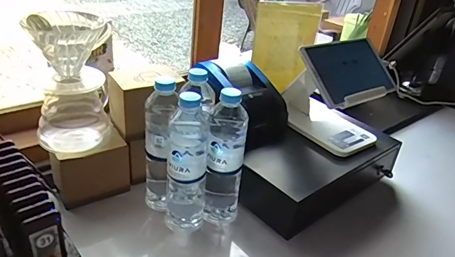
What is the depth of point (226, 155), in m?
0.603
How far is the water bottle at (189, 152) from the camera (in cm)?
60.8
